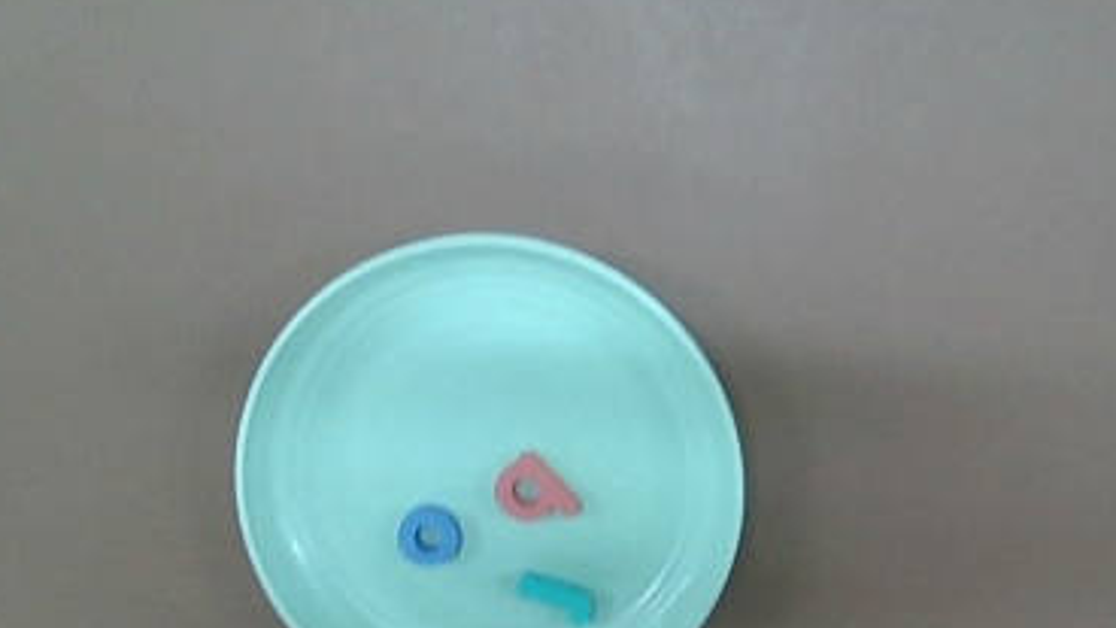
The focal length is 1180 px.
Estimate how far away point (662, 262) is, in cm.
46.6
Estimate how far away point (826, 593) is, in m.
0.49
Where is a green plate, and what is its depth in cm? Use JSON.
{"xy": [471, 350], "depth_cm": 47.0}
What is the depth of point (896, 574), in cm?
48.7
